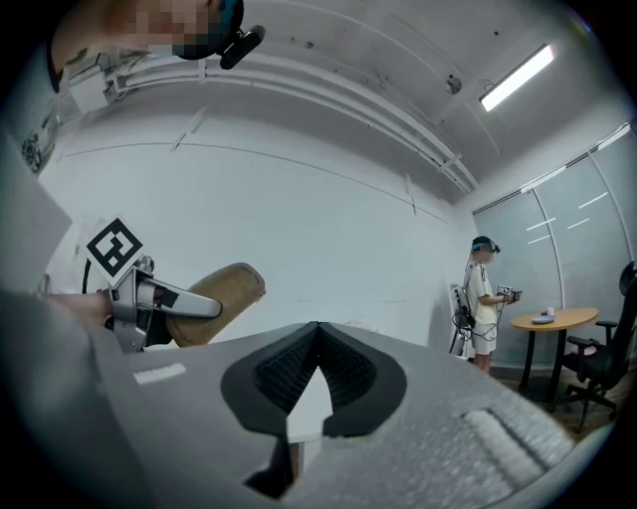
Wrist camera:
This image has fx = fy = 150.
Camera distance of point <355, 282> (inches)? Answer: 40.2
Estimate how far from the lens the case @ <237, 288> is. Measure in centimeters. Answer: 20.6
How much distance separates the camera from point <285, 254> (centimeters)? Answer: 91.9
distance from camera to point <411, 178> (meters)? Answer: 1.618
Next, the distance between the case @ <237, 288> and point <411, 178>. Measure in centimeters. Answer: 215.8
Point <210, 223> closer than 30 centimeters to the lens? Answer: No
